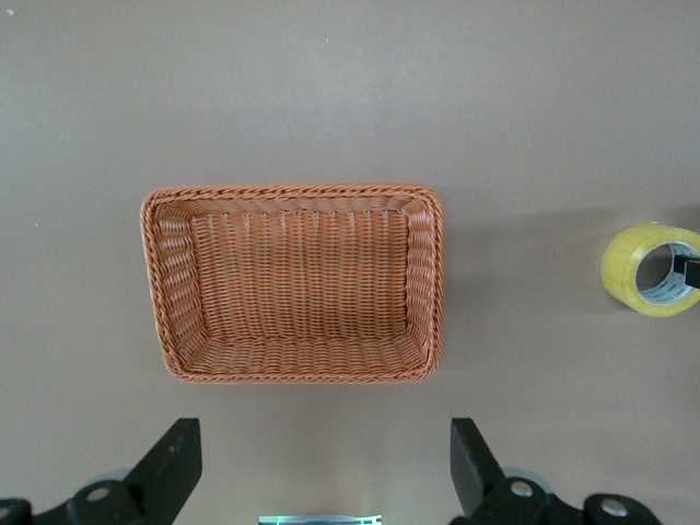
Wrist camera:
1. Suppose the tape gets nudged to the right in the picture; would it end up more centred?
no
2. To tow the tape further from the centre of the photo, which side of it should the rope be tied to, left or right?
right
